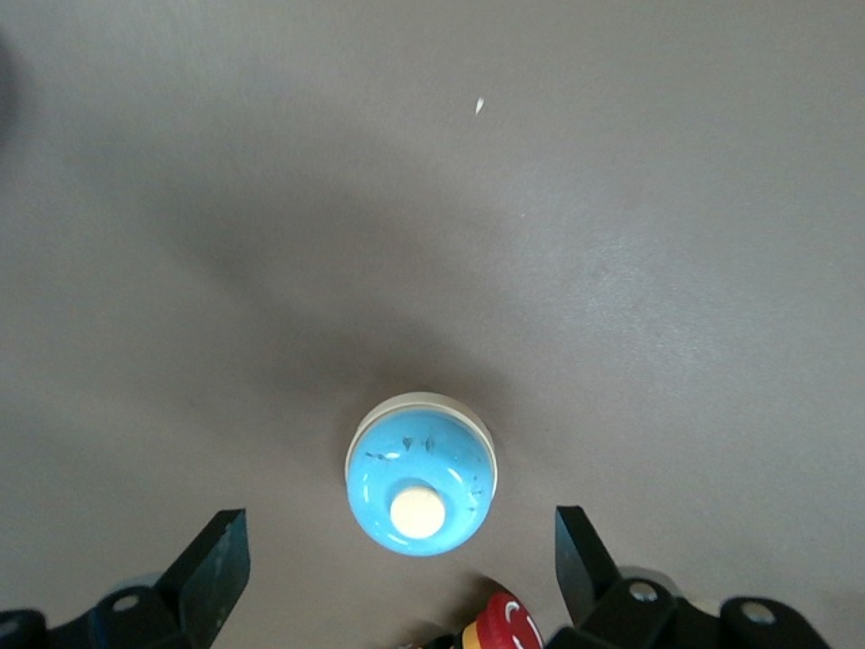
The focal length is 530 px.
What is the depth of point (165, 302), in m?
0.222
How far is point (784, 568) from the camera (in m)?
0.233
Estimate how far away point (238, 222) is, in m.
0.216
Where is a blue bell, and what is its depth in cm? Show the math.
Position in the image: (421, 473)
Opposite edges: (421, 392), (421, 556)
Size in pixels = 556 - 392 = 164 px
Physical size ≈ 6.4 cm
Depth = focal length × physical size / size in pixels = 530 × 6.4 / 164 = 20.7 cm
